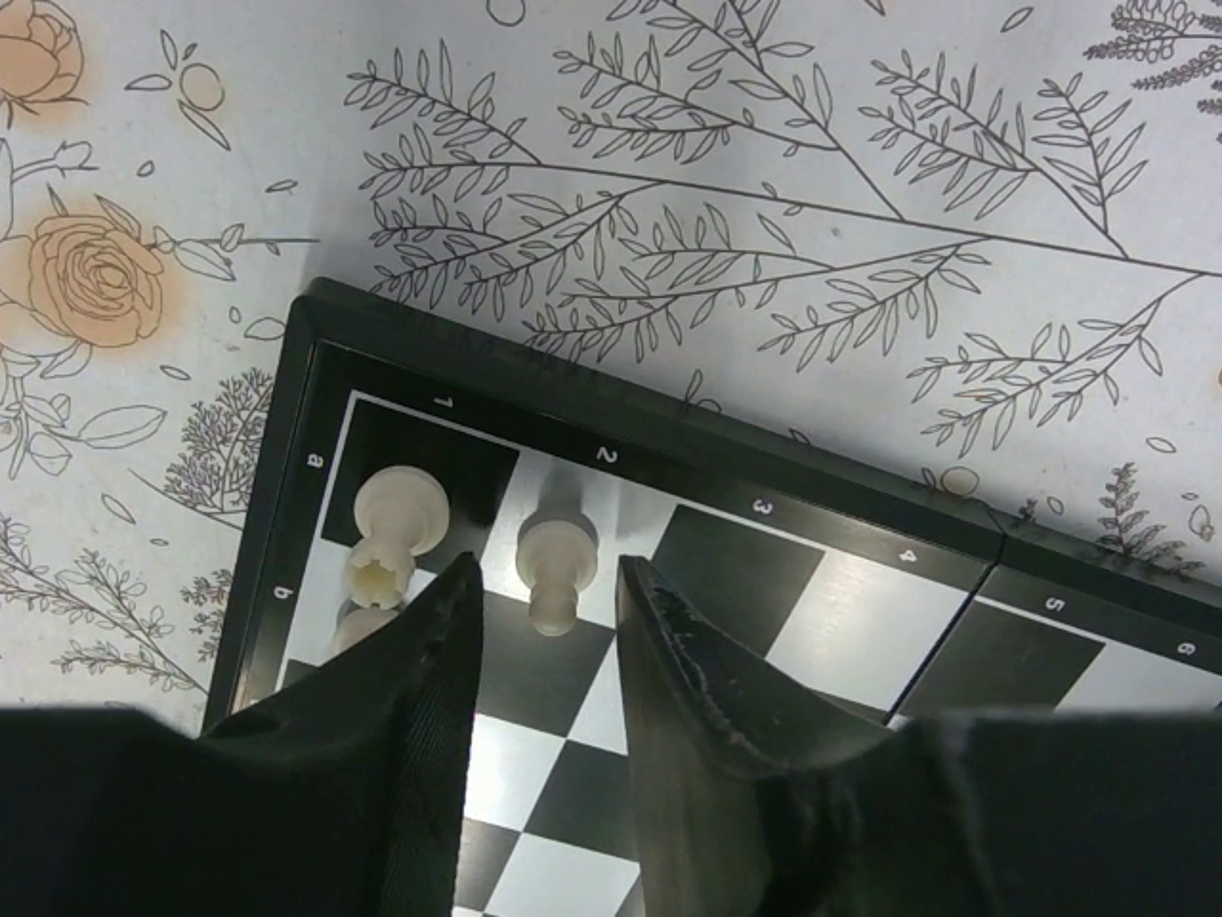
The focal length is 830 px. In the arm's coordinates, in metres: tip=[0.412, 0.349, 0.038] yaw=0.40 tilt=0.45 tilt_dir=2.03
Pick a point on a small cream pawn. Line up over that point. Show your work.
Small cream pawn: pixel (556, 558)
Where the gripper would land: (552, 559)
Gap right in the picture ≈ 0.001 m
Gap up in the picture ≈ 0.000 m
Picture right, in the arm's axes = (cos(yaw), sin(yaw)) = (cos(0.40), sin(0.40)) = (0.921, 0.389)
Picture up, in the arm's axes = (-sin(yaw), cos(yaw)) = (-0.389, 0.921)
Move = gap right × picture right + gap up × picture up = 0.001 × (0.921, 0.389) + 0.000 × (-0.389, 0.921) = (0.001, 0.000) m
Target = tip + move = (0.412, 0.349) + (0.001, 0.000) = (0.413, 0.349) m
Distance to move = √(0.001² + 0.000²) = 0.001 m
Already lined up (within 0.02 m)? 0.001 < 0.02, so yes
